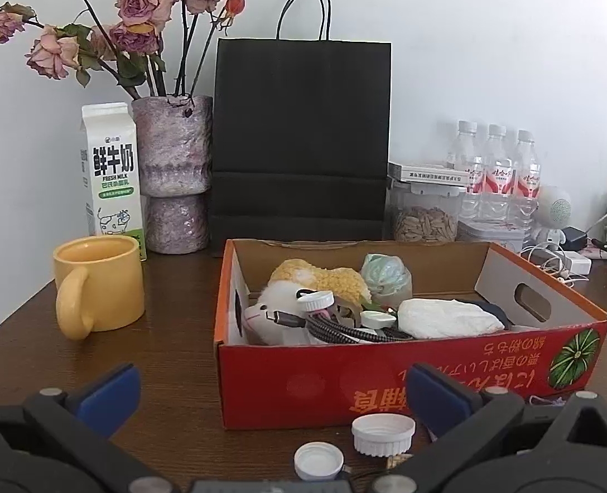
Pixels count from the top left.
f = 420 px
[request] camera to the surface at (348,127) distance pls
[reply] 57.6 cm
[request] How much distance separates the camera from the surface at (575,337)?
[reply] 27.9 cm
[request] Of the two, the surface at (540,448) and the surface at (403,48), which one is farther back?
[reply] the surface at (403,48)
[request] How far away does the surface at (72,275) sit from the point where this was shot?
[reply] 33.6 cm
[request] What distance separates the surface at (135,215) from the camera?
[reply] 56.0 cm
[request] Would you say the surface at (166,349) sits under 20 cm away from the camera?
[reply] no
